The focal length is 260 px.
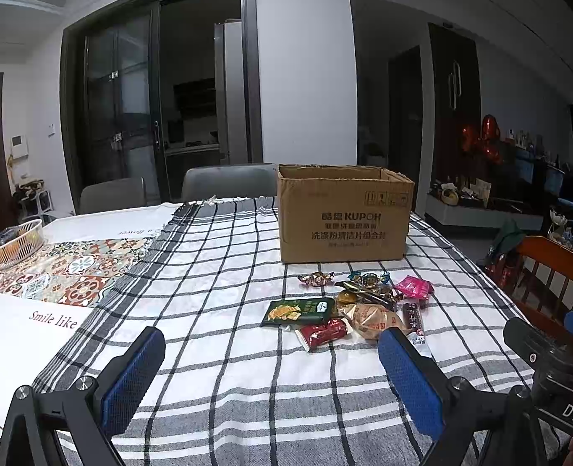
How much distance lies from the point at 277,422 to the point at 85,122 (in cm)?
229.1

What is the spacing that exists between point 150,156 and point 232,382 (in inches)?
71.39

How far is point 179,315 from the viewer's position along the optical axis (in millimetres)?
328

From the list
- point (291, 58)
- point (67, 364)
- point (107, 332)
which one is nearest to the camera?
point (67, 364)

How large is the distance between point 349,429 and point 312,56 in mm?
1709

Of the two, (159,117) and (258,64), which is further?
(159,117)

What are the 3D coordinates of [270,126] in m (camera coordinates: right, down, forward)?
(-0.088, -0.658, 1.499)

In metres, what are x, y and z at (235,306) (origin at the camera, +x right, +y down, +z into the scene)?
(-0.072, 0.103, 0.351)

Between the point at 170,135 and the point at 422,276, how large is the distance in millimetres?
4057

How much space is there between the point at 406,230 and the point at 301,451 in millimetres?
393

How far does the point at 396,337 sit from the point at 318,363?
0.192m

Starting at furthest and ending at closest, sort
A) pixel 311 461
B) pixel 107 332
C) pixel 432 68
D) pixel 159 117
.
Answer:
pixel 432 68, pixel 159 117, pixel 107 332, pixel 311 461

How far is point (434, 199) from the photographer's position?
231.9 cm

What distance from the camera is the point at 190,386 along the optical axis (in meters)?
0.221

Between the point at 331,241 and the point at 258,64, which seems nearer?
the point at 331,241

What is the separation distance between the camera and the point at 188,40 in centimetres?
285.1

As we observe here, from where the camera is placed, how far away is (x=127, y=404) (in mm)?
58

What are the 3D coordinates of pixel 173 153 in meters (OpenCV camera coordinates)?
(-1.628, -1.190, 3.390)

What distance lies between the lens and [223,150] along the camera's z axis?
5.881 feet

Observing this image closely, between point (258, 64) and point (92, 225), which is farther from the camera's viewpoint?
point (258, 64)

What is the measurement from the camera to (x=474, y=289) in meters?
0.362

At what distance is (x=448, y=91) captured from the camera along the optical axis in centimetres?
199.6

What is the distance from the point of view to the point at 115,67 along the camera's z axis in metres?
1.306
